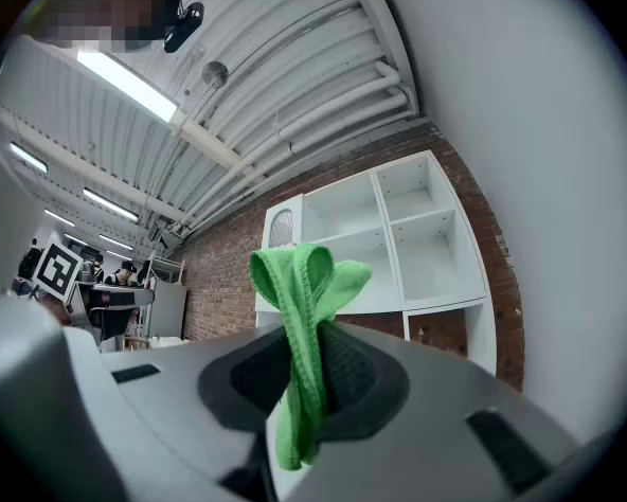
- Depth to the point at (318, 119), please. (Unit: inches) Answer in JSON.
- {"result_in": 38.2}
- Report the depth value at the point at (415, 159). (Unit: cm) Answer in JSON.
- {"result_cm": 62.0}
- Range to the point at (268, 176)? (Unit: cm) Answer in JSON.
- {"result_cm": 158.0}
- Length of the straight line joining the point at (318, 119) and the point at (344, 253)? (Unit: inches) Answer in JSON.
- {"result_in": 39.4}
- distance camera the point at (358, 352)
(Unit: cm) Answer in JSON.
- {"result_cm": 7.0}
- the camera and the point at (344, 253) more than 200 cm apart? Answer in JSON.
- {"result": false}
